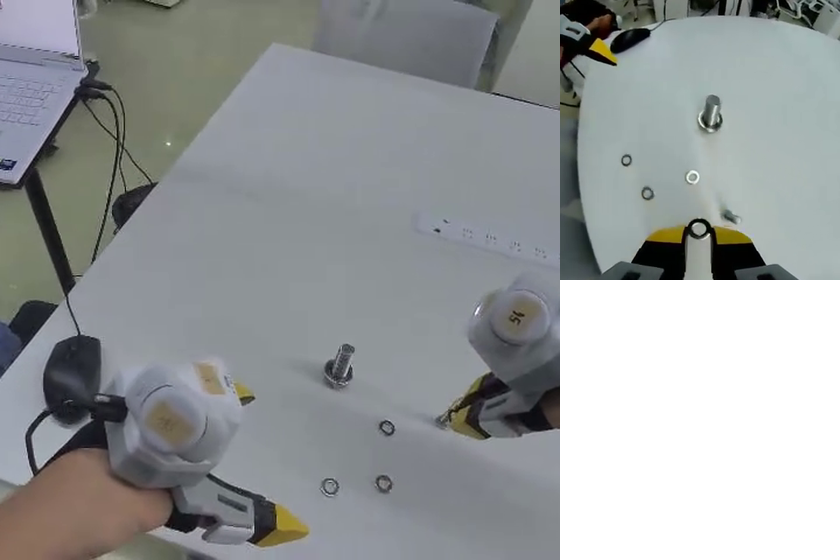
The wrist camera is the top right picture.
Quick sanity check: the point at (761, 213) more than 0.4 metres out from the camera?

No.

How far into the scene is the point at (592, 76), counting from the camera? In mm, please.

291 millimetres.

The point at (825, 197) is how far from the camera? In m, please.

0.21 metres.

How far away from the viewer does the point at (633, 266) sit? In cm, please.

5 centimetres.

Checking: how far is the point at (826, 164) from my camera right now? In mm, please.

231 millimetres.

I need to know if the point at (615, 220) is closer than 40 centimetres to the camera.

Yes.

